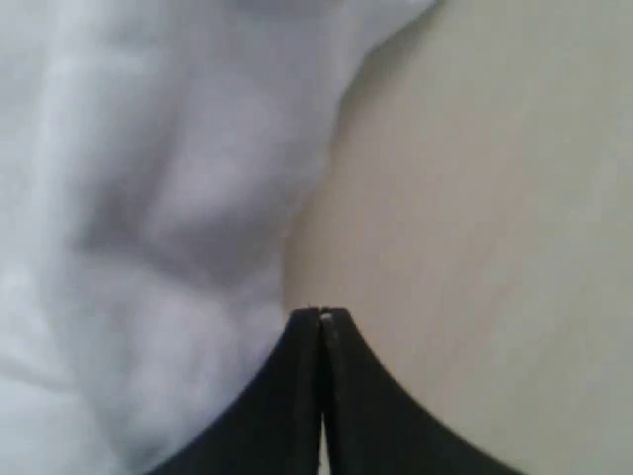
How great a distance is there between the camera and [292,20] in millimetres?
118

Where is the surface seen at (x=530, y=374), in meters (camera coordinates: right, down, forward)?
(0.063, 0.047, 0.144)

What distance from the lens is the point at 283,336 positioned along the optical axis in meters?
0.100

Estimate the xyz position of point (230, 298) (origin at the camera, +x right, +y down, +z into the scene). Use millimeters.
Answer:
(-24, 23, 138)

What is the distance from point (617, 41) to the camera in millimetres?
121

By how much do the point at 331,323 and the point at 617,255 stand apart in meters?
0.084

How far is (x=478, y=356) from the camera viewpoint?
0.473 feet

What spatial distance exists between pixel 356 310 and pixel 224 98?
0.071 meters

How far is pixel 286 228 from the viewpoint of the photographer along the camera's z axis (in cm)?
13.8

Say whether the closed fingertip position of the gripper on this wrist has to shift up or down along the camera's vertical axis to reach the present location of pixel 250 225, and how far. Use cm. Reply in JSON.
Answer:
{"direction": "up", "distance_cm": 2.9}

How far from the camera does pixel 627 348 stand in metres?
0.140

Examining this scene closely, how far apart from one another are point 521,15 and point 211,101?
0.261 feet

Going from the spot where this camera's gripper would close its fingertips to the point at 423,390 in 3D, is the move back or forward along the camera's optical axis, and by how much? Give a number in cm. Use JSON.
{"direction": "forward", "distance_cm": 2.9}

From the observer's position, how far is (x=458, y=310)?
141 millimetres

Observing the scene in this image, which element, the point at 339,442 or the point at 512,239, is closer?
the point at 339,442

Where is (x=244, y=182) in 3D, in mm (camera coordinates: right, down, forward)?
(-18, -9, 127)

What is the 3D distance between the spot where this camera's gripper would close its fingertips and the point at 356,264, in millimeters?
29

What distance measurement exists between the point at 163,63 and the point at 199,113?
0.014m

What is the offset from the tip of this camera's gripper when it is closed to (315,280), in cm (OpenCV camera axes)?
(-0.2, -1.3, 2.3)

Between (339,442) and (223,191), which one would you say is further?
(223,191)

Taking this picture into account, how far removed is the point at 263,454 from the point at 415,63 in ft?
0.325

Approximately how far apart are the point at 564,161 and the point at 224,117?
0.089 m

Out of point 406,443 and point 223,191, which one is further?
point 223,191

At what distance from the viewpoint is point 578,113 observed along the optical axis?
4.94 inches

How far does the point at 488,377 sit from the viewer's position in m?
0.146
